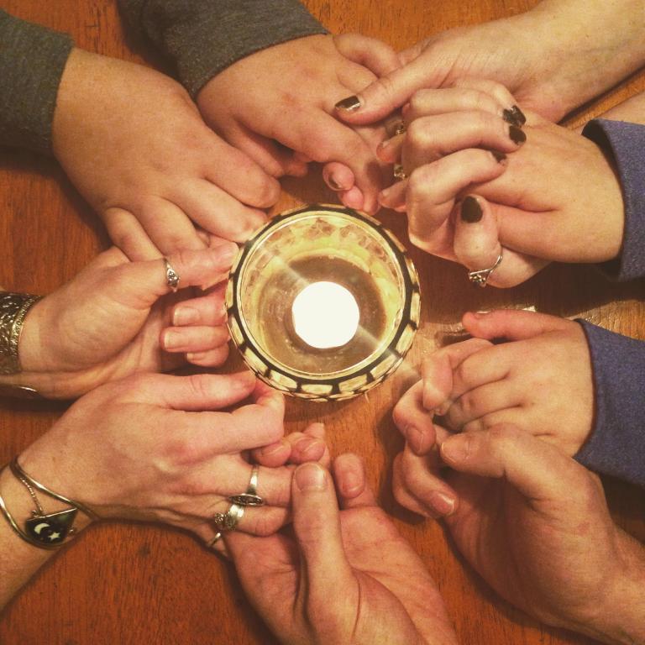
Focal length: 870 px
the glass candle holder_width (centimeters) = 9.6
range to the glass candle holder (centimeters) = 43.2
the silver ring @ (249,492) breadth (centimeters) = 2.2
